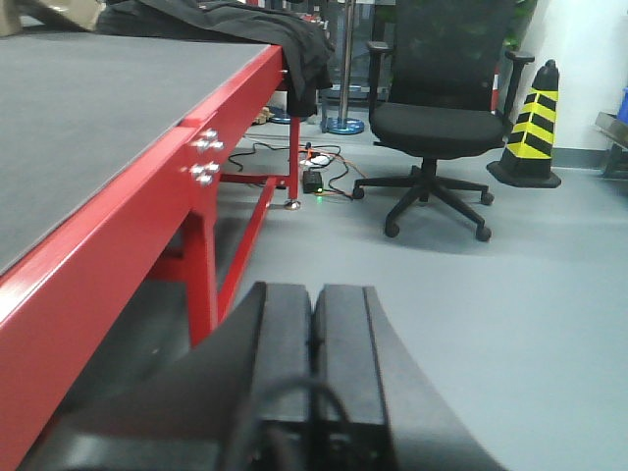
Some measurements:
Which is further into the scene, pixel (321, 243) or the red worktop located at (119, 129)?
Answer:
pixel (321, 243)
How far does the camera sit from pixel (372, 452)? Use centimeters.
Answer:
7.2
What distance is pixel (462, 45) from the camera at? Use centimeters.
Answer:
228.0
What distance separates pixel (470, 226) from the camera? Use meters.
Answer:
2.224
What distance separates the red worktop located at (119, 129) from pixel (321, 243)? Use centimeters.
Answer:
148.2
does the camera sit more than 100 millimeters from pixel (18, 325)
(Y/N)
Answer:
Y
